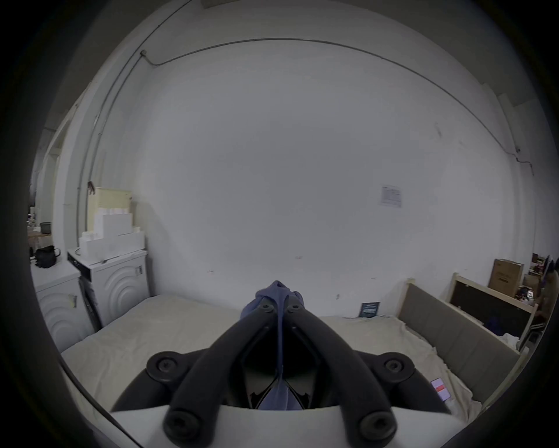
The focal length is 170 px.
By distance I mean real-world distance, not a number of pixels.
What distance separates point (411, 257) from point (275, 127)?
1.496 metres

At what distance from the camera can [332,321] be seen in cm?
104.3

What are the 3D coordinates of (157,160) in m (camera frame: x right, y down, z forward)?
(-1.081, -0.562, 1.129)

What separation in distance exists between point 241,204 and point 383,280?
1.235 meters

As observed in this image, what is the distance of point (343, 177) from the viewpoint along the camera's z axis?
1.077 m

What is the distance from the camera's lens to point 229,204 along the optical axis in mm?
1118

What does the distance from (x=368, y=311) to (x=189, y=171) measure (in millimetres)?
1820

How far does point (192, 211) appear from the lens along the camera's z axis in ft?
3.721

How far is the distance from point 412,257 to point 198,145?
1.977 meters

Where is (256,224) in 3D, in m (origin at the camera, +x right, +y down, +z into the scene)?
(-0.161, 0.002, 1.118)

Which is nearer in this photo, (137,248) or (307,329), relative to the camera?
(307,329)

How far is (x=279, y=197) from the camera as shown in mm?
1102

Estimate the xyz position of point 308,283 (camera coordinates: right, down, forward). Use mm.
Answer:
(205, 424, 1125)

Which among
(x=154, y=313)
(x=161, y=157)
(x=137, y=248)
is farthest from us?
(x=161, y=157)

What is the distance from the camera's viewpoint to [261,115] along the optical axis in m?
1.066

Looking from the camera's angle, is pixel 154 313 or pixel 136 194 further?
pixel 136 194

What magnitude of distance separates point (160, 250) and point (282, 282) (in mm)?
1061

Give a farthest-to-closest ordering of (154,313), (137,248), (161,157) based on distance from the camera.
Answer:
1. (161,157)
2. (137,248)
3. (154,313)

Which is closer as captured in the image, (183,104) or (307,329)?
(307,329)

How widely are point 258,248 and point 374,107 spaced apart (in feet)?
4.921

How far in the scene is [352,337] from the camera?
2.756 feet

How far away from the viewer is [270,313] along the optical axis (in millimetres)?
85

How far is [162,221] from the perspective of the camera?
45.48 inches
